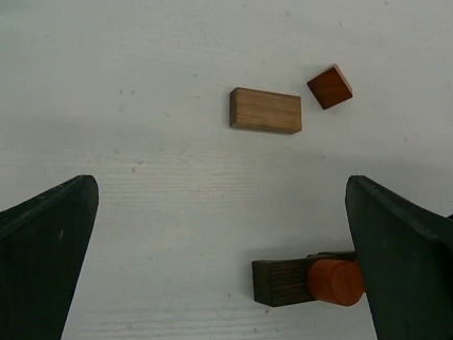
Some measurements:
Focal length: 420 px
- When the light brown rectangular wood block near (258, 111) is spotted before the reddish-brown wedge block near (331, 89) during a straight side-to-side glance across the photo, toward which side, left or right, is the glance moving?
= right
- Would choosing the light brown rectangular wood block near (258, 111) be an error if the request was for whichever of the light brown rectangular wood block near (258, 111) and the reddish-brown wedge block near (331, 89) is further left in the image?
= no
